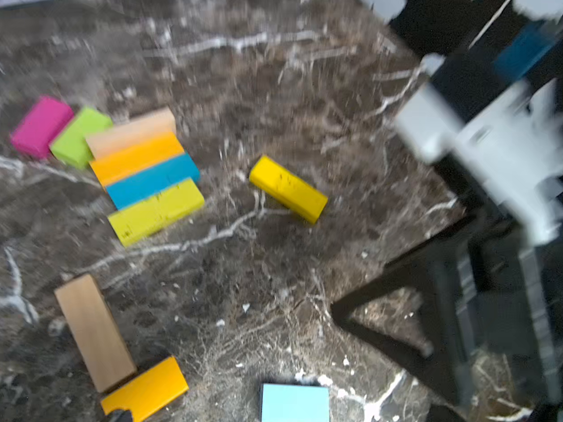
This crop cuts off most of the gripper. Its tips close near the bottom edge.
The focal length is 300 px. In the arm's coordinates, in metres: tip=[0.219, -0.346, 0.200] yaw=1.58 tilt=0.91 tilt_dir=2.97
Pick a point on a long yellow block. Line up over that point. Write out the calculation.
Long yellow block: at (272, 177)
Going straight down, the gripper lands at: (227, 403)
Gap right in the picture ≈ 0.036 m
Gap up in the picture ≈ 0.217 m
Picture right, in the arm's axes = (cos(yaw), sin(yaw)) = (cos(1.58), sin(1.58)) = (-0.009, 1.000)
Picture up, in the arm's axes = (-sin(yaw), cos(yaw)) = (-1.000, -0.009)
Move = gap right * picture right + gap up * picture up = 0.036 * (-0.009, 1.000) + 0.217 * (-1.000, -0.009) = (-0.217, 0.034) m
New position = tip + move = (0.219, -0.346) + (-0.217, 0.034) = (0.002, -0.312) m
Distance to move = sqrt((-0.217)^2 + 0.034^2) = 0.220 m
Lined up before the move (within 0.02 m)? 0.220 >= 0.02, so no
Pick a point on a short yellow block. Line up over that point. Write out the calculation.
Short yellow block: at (153, 390)
Going straight down, the gripper lands at: (227, 403)
Gap right in the picture ≈ -0.060 m
Gap up in the picture ≈ 0.010 m
Picture right, in the arm's axes = (cos(yaw), sin(yaw)) = (cos(1.58), sin(1.58)) = (-0.009, 1.000)
Picture up, in the arm's axes = (-sin(yaw), cos(yaw)) = (-1.000, -0.009)
Move = gap right * picture right + gap up * picture up = -0.060 * (-0.009, 1.000) + 0.010 * (-1.000, -0.009) = (-0.009, -0.060) m
New position = tip + move = (0.219, -0.346) + (-0.009, -0.060) = (0.210, -0.406) m
Distance to move = sqrt((-0.009)^2 + (-0.060)^2) = 0.061 m
Lined up before the move (within 0.02 m)? 0.061 >= 0.02, so no
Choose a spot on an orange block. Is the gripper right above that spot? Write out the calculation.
Orange block: at (120, 164)
Going straight down, the gripper lands at: (227, 403)
Gap right in the picture ≈ -0.124 m
Gap up in the picture ≈ 0.209 m
Picture right, in the arm's axes = (cos(yaw), sin(yaw)) = (cos(1.58), sin(1.58)) = (-0.009, 1.000)
Picture up, in the arm's axes = (-sin(yaw), cos(yaw)) = (-1.000, -0.009)
Move = gap right * picture right + gap up * picture up = -0.124 * (-0.009, 1.000) + 0.209 * (-1.000, -0.009) = (-0.208, -0.126) m
New position = tip + move = (0.219, -0.346) + (-0.208, -0.126) = (0.011, -0.472) m
Distance to move = sqrt((-0.208)^2 + (-0.126)^2) = 0.243 m
Lined up (within 0.02 m)? 0.243 >= 0.02, so no
